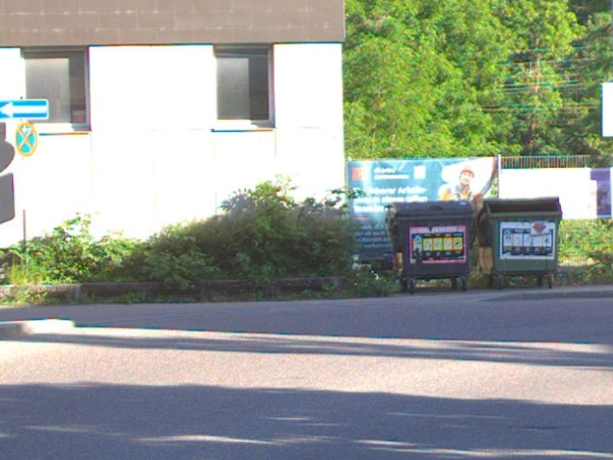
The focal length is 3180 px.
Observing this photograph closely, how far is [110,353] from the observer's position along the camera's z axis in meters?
30.0

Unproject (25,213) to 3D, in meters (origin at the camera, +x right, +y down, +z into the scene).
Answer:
(-4.43, -0.25, 50.29)

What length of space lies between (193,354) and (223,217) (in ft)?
65.6

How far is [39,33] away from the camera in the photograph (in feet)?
165

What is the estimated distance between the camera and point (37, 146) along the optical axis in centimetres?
5024

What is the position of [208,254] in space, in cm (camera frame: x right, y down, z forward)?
(-152, 37, 4948)

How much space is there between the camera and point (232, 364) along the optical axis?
2838cm

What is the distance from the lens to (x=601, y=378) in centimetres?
2655

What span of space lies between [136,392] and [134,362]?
3.97 m

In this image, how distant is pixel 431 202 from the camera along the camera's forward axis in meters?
49.8

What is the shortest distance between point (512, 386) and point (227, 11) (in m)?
25.7

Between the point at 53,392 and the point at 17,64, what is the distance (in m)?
25.8

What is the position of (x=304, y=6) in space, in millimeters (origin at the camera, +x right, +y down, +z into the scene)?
(-34, -3524, 50674)

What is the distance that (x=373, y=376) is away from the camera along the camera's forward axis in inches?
1054

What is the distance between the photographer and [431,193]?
164ft

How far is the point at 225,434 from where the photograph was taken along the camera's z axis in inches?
809

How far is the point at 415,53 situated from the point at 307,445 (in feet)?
184
